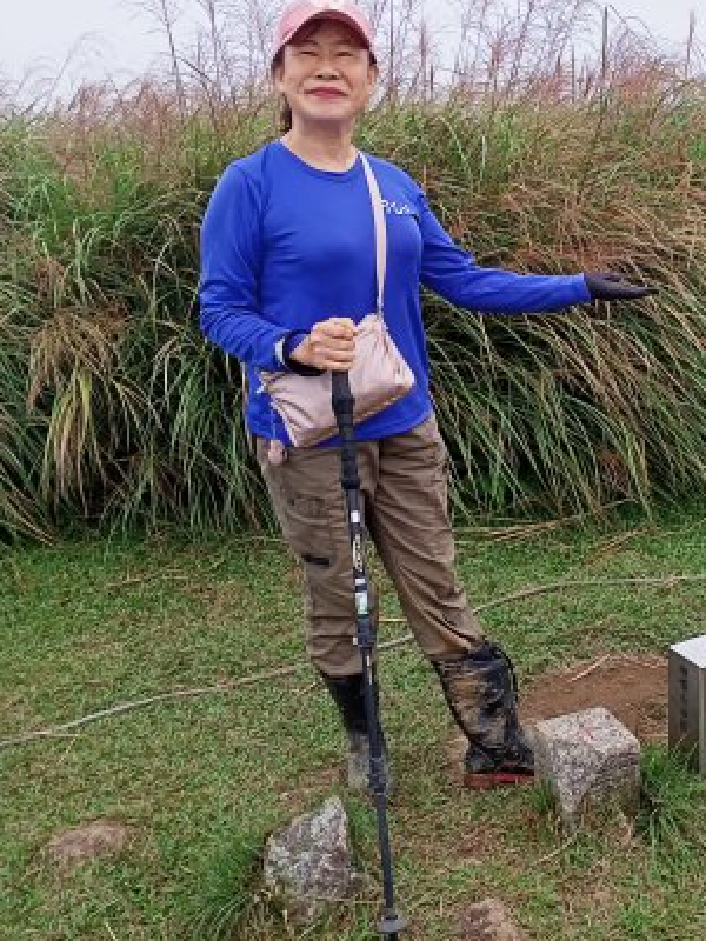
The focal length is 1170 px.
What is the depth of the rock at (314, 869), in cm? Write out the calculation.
Edges: (311, 810), (310, 925)
Real size ≈ 21.2 cm
Apparent size = √((311 − 310)² + (925 − 810)²) = 115 px
Depth = focal length × real size / apparent size = 1170 × 21.2 / 115 = 215.7 cm
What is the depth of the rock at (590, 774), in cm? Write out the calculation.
Edges: (569, 713), (593, 820)
Real size ≈ 22.4 cm
Apparent size = √((593 − 569)² + (820 − 713)²) = 110 px
Depth = focal length × real size / apparent size = 1170 × 22.4 / 110 = 238.3 cm
